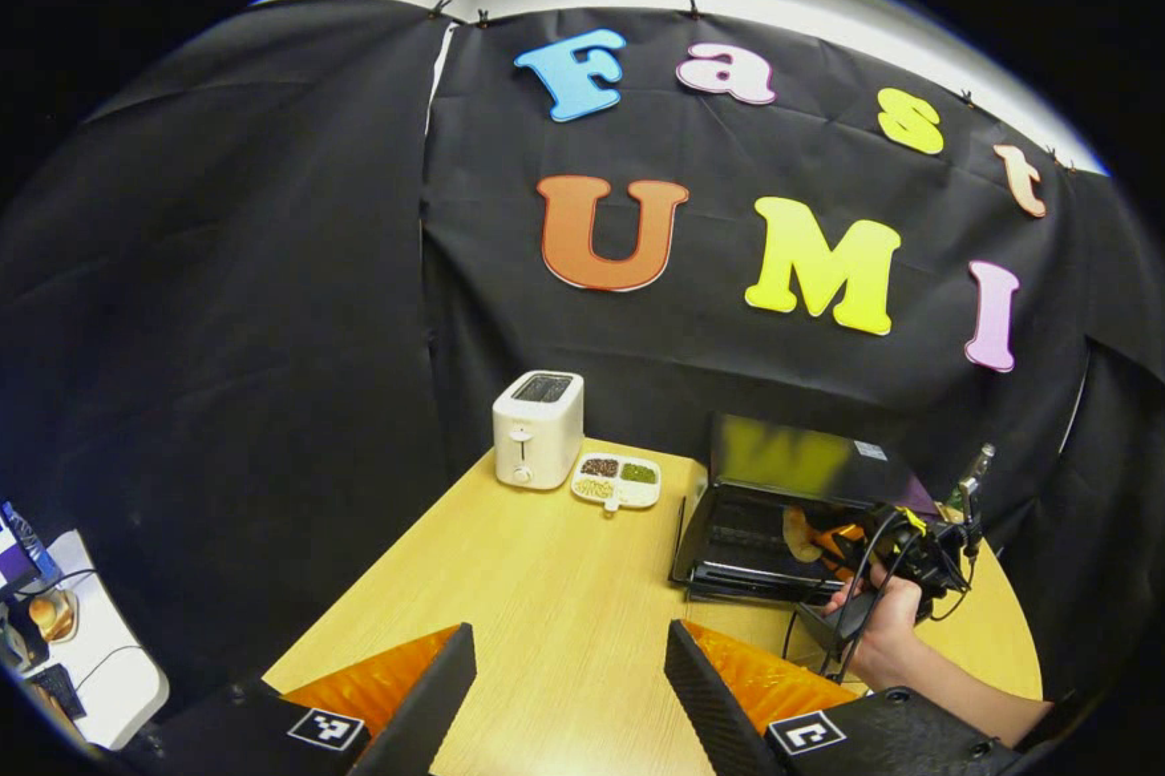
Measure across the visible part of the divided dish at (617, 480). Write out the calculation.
Real span ~ 14.5 cm
Edges: (572, 478), (660, 490)
Apparent span = sqrt((660 - 572)**2 + (490 - 478)**2) = 89 px
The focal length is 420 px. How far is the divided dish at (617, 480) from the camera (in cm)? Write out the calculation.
Depth = focal length * real span / apparent span = 420 * 14.5 / 89 = 68.4 cm
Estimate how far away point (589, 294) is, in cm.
81.1
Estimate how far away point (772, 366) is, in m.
0.800
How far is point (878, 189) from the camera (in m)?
0.568
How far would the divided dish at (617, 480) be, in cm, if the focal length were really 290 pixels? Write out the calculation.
Depth = focal length * real span / apparent span = 290 * 14.5 / 89 = 47.2 cm
